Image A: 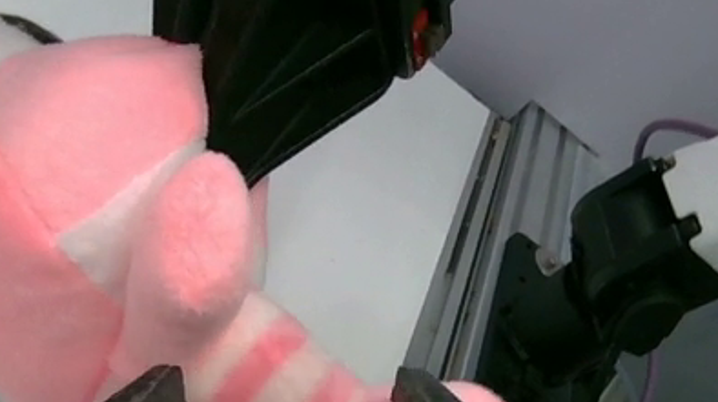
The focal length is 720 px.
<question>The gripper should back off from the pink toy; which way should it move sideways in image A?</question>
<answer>right</answer>
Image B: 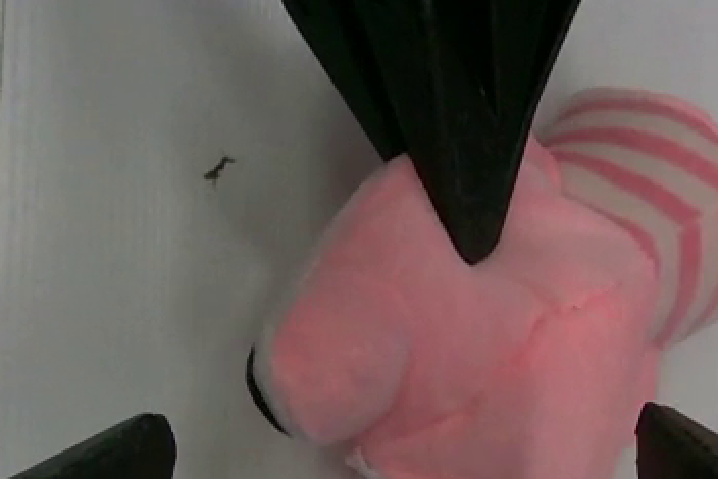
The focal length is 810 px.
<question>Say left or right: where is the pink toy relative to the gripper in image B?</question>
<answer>right</answer>
